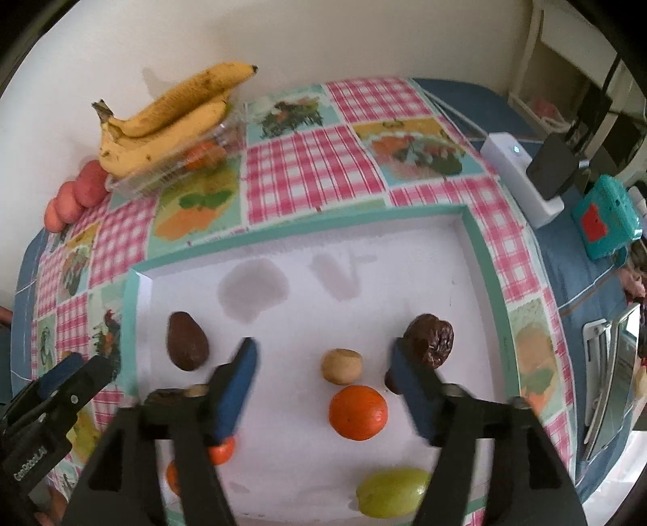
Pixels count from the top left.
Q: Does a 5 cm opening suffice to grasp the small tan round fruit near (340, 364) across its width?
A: yep
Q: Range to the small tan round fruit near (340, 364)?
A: approx. 14.2 cm
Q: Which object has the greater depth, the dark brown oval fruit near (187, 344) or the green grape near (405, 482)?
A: the dark brown oval fruit
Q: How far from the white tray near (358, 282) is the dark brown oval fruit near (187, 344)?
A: approx. 13.0 cm
